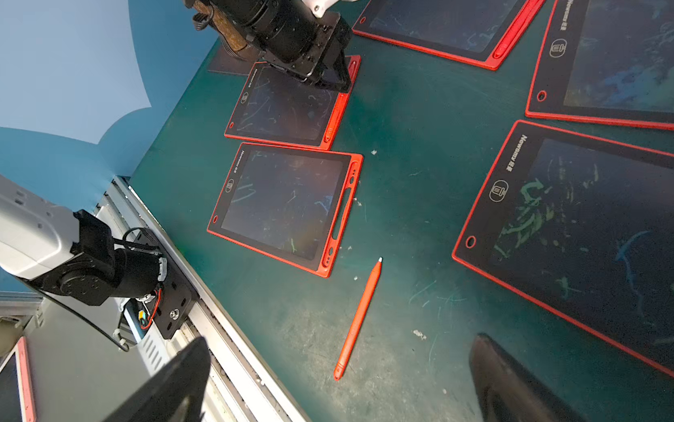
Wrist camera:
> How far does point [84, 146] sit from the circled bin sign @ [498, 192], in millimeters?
731 mm
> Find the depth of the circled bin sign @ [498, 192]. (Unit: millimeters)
263 mm
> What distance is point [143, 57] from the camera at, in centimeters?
53.4 cm
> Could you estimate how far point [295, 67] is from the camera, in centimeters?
28.7 cm
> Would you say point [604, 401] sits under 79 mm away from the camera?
no
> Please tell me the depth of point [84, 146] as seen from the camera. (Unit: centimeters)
54.0 cm
